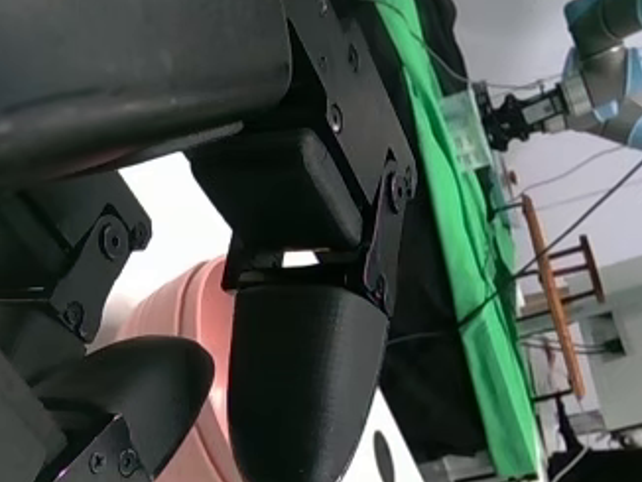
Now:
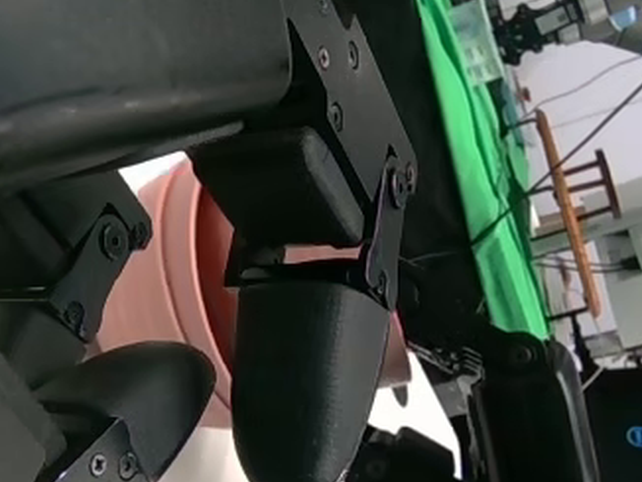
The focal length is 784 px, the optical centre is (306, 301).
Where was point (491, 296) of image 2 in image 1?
[476, 376]
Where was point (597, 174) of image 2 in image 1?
[581, 258]
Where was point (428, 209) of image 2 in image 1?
[417, 291]
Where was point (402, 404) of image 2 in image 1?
out of view
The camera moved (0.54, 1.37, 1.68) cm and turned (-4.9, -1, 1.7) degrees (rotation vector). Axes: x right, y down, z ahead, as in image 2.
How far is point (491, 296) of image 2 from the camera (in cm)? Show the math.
In image 1: (476, 376)
Lens distortion: small
With the camera's turn undone = (476, 376) rotated by (4.9, 1, -1.7) degrees = (491, 304)
Disparity in y = 304 - 296 = 8 px, too small to triangulate
Estimated depth: about 120.2 cm
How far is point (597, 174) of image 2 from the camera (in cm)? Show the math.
In image 1: (581, 258)
Lens distortion: small
With the camera's turn undone = (581, 258) rotated by (4.9, 1, -1.7) degrees = (597, 181)
Disparity in y = 181 - 174 = 7 px, too small to triangulate
Estimated depth: about 147.5 cm
